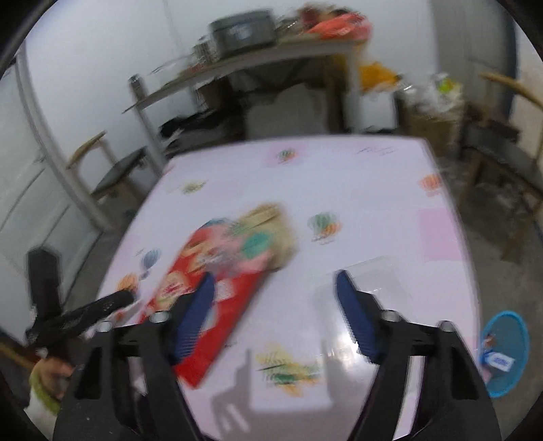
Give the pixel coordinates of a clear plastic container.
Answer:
[384, 278]

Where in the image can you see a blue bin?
(506, 353)

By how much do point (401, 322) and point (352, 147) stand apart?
410 mm

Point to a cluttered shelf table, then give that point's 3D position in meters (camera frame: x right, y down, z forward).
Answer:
(272, 58), at (-0.016, -0.578, 0.556)

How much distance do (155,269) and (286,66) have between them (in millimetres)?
1662

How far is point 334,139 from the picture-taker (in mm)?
440

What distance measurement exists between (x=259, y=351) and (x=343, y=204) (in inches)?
9.18

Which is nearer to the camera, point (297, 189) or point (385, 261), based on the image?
point (385, 261)

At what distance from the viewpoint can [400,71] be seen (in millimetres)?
1250

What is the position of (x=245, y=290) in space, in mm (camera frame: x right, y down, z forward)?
(-34, 71, 216)

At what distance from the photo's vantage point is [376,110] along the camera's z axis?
4.012 ft

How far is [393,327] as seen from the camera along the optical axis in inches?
2.50

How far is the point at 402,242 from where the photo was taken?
23.7 cm

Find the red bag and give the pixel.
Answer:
(217, 271)

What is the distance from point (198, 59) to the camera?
77.5 centimetres

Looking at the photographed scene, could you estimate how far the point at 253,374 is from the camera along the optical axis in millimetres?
173

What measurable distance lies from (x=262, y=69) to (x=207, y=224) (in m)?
1.645

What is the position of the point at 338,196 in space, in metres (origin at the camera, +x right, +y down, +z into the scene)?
(0.098, -0.044, 0.318)

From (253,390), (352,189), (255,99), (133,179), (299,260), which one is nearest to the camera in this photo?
(253,390)

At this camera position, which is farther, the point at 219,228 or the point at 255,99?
the point at 255,99

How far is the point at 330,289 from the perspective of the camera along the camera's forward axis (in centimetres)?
22.2
